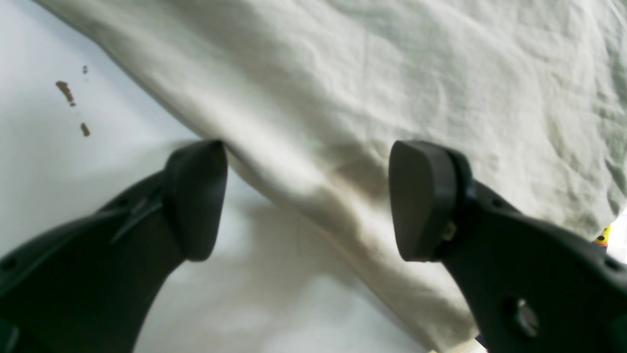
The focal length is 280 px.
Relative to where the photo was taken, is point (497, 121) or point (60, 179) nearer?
point (60, 179)

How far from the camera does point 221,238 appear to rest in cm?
12.1

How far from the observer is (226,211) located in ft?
0.40

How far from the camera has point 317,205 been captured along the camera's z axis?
12.4cm

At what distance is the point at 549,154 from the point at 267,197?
0.16 metres

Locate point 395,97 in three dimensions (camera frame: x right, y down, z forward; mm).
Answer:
(38, -37, 131)

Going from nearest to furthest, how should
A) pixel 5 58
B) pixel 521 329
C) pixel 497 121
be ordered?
1. pixel 521 329
2. pixel 5 58
3. pixel 497 121

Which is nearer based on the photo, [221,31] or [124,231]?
[124,231]

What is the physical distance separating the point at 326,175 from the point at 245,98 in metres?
0.05

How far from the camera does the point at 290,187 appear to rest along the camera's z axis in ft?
0.40

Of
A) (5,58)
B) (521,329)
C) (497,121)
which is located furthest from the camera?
(497,121)

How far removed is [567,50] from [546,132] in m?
0.05

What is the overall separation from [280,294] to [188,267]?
41 mm

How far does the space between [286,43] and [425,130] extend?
0.234 ft

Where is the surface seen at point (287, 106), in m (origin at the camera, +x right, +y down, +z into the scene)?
(-0.011, -0.031, 0.123)

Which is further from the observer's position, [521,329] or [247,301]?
[247,301]

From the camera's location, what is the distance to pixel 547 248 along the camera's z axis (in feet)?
0.18

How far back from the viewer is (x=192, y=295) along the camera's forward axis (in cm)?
12.0

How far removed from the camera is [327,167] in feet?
0.43

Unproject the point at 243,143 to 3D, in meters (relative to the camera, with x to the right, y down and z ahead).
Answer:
(-0.029, -0.014, 0.118)

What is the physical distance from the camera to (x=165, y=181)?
0.08 meters

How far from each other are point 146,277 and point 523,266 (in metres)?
0.09

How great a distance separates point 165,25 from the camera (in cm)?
11.1
